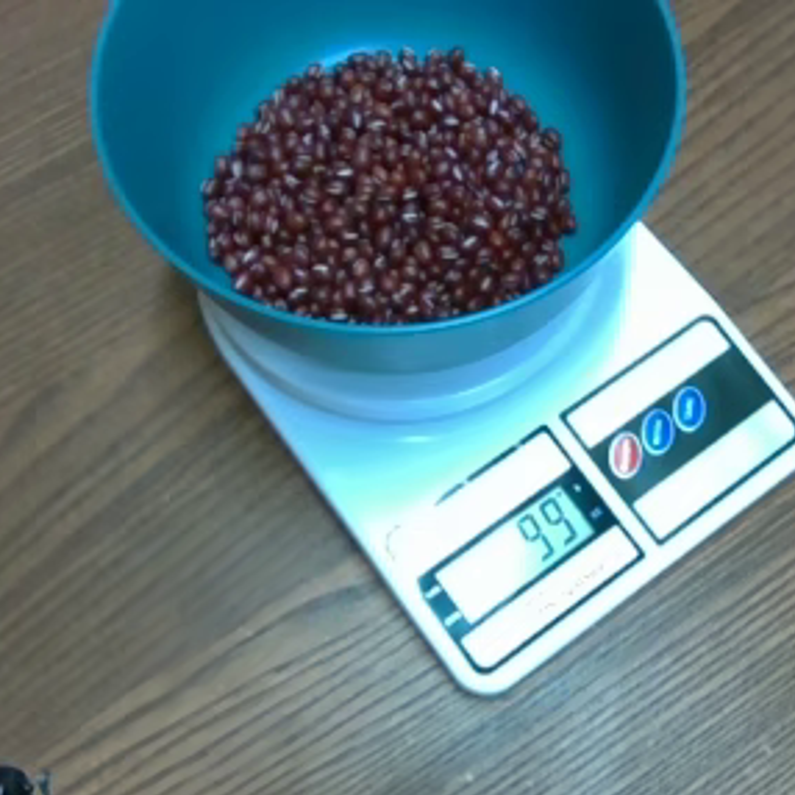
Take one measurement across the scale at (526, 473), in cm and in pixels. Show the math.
Physical size ~ 15.1 cm
Edges: (334, 509), (676, 260)
Size in the image = sqrt((676 - 334)**2 + (509 - 260)**2) = 423 px
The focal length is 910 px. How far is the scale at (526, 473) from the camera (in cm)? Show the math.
Depth = focal length * physical size / size in the image = 910 * 15.1 / 423 = 32.5 cm
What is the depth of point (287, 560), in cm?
31.3
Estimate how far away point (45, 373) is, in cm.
33.4
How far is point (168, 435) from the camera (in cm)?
32.7
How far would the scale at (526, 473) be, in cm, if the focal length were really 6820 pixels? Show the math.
Depth = focal length * physical size / size in the image = 6820 * 15.1 / 423 = 243.5 cm
